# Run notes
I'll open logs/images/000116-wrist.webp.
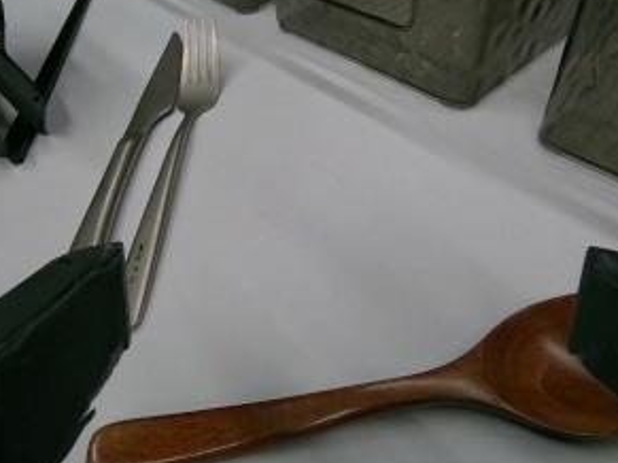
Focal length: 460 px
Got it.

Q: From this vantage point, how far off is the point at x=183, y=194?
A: That's 21.0 centimeters.
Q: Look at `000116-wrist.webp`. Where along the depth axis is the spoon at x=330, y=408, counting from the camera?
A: Around 13.8 centimeters.
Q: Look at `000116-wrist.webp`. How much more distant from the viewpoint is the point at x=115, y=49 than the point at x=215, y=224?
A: The point at x=115, y=49 sits 11.2 centimeters further back.
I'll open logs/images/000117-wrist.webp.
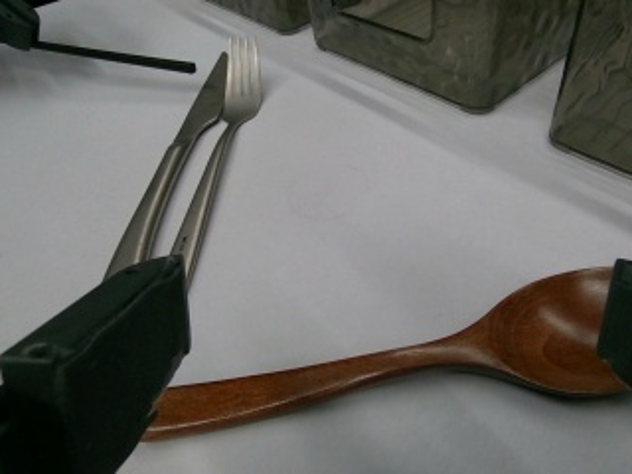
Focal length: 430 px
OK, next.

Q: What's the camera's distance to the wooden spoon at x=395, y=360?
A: 13.8 centimeters or so.
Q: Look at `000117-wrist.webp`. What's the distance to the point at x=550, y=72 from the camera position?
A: Around 24.0 centimeters.
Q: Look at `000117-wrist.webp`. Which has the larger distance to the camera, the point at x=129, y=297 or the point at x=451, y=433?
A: The point at x=451, y=433, I'd say.
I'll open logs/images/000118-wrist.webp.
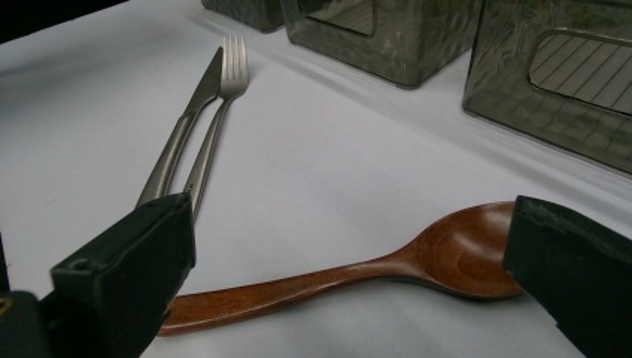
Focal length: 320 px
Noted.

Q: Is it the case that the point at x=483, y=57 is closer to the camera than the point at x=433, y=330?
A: No
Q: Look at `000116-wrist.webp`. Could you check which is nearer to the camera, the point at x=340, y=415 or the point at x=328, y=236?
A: The point at x=340, y=415 is closer to the camera.
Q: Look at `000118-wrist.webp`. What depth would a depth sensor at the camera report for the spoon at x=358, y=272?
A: Roughly 14.1 centimeters from the viewpoint.
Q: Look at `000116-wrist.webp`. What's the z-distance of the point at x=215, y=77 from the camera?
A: Its depth is about 26.7 centimeters.
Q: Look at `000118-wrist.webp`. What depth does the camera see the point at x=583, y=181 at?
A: Close to 16.1 centimeters.
